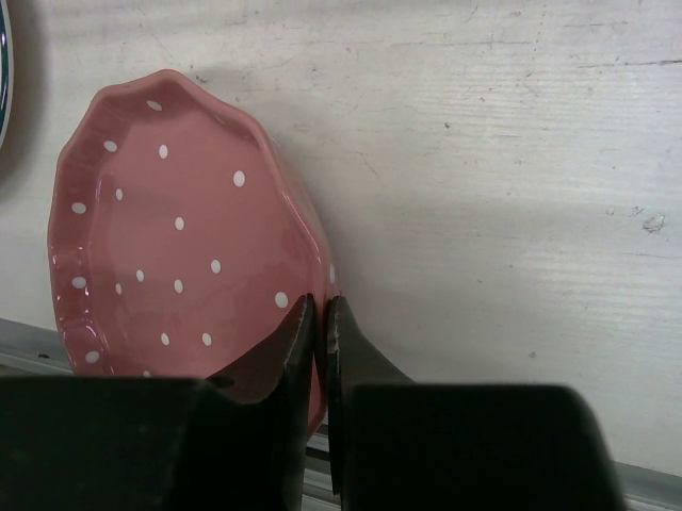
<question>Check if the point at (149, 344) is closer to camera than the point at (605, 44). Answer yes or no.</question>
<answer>No.</answer>
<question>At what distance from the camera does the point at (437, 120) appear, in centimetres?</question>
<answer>Approx. 17.2 centimetres.</answer>
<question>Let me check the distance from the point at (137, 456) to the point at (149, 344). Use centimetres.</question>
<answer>Approx. 20.7 centimetres.</answer>
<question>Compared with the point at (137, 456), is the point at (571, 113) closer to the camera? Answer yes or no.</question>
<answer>No.</answer>
